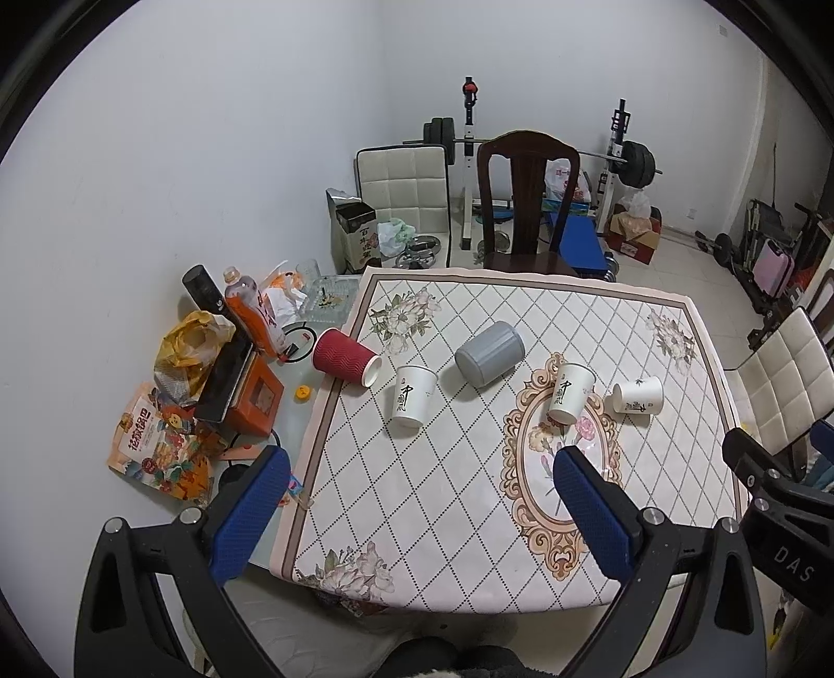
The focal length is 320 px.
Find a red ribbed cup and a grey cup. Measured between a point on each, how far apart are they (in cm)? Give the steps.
Red ribbed cup: at (340, 356), depth ≈ 56.2 cm
Grey cup: at (493, 351), depth ≈ 53.2 cm
Offset in the image plane ≈ 26.8 cm
Depth offset = 56.2 - 53.2 = 3.0 cm
Total distance = √(offset in the image plane² + depth offset²) = √(26.8² + 3.0²) = 27.0 cm
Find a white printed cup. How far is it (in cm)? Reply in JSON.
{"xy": [641, 396], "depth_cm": 46.5}
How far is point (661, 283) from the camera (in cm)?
173.0
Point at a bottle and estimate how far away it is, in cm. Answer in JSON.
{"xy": [244, 298], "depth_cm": 53.2}
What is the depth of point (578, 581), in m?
0.35
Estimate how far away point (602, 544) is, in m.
0.07
